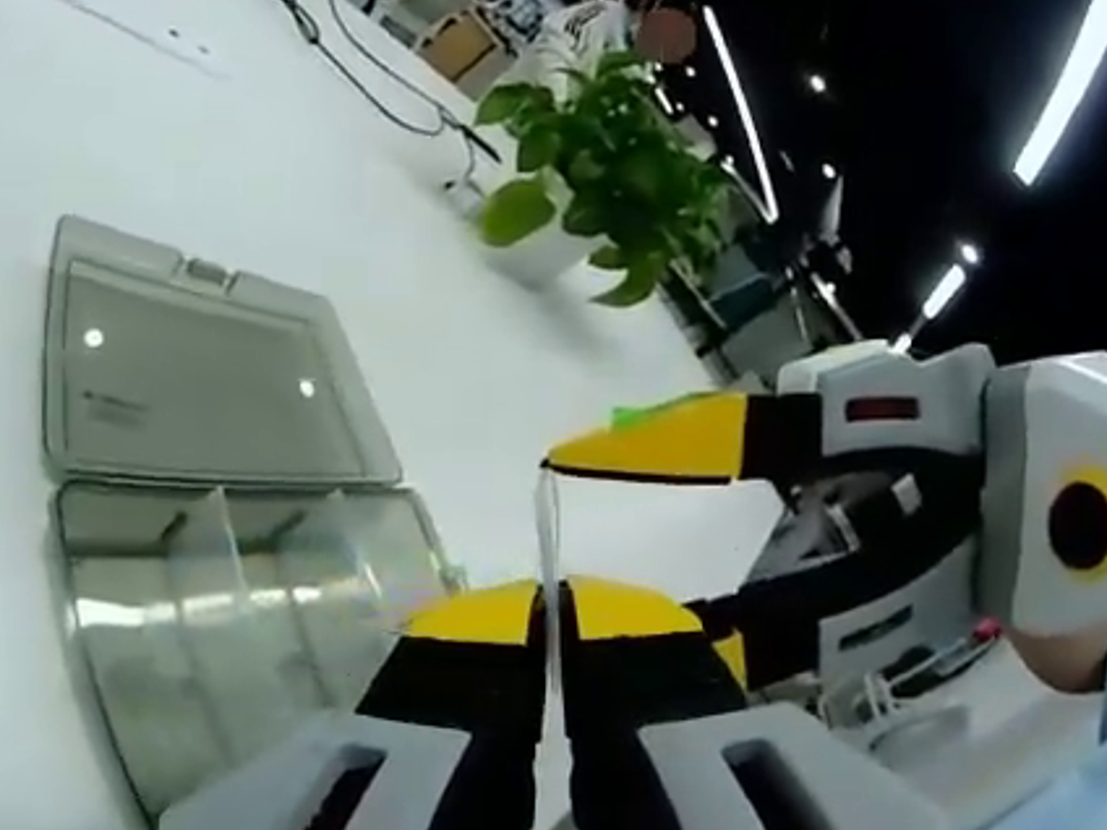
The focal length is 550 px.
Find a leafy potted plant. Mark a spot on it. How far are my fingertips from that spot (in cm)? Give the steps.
Where the fingertips would meet: pixel (564, 594), depth ~ 11.6 cm
Leafy potted plant: pixel (607, 170), depth ~ 60.4 cm
Forward = object depth - fingertip depth = 60.4 - 11.6 = 48.8 cm
Right of the fingertips ~ 6.2 cm
Down from the fingertips ~ -24.7 cm
Distance = sqrt(forward**2 + right**2 + down**2) = sqrt(48.8**2 + 6.2**2 + (-24.7)**2) = 55.0 cm
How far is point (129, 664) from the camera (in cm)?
11.6
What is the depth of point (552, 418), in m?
0.533
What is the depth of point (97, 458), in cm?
13.0
